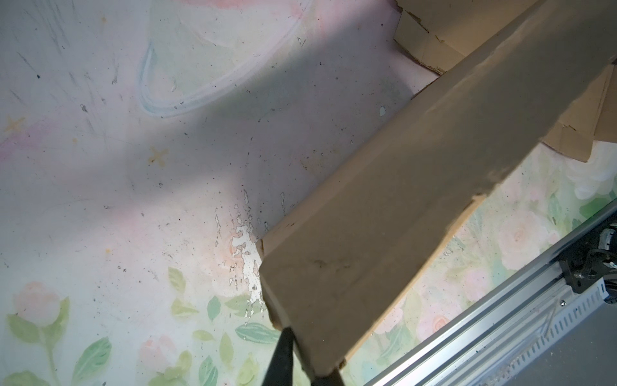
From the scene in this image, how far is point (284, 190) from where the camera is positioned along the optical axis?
0.906 ft

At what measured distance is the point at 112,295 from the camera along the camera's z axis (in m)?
0.246

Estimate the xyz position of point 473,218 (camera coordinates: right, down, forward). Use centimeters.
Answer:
(26.5, 1.0, 32.9)

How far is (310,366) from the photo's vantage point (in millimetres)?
72

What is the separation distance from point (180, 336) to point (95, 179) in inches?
7.66

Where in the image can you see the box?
[384,200]

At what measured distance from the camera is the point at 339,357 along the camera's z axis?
7.5 cm

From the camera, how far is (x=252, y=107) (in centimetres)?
26.6

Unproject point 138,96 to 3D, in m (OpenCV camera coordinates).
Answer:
(-0.183, -0.121, 0.245)

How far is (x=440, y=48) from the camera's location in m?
0.303

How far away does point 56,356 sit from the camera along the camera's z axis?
0.783 feet

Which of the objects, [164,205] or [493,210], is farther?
[493,210]

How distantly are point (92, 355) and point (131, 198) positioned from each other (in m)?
0.171

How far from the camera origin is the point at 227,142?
262mm

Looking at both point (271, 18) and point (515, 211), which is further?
point (515, 211)

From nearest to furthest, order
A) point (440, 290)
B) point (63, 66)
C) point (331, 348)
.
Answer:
point (331, 348) → point (63, 66) → point (440, 290)

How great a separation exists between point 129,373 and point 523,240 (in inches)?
22.97

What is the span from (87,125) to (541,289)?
68.0 cm
